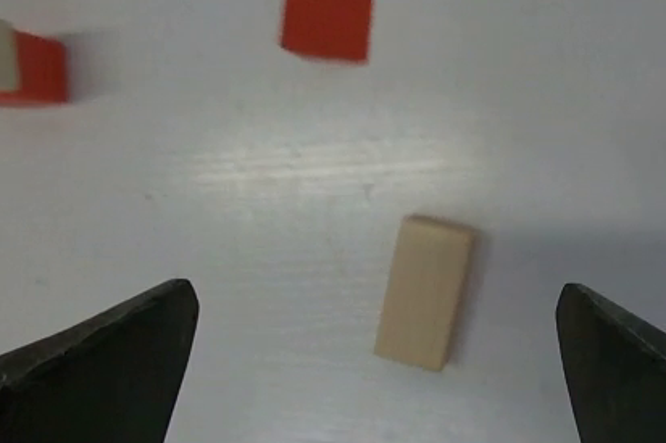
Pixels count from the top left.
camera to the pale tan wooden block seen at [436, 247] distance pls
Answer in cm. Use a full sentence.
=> From the lens, the pale tan wooden block seen at [436, 247] is about 25.4 cm away.
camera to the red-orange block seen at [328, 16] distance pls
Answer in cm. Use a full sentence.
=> From the lens, the red-orange block seen at [328, 16] is about 26.8 cm away.
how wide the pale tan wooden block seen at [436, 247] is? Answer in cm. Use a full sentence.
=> The breadth of the pale tan wooden block seen at [436, 247] is about 3.0 cm.
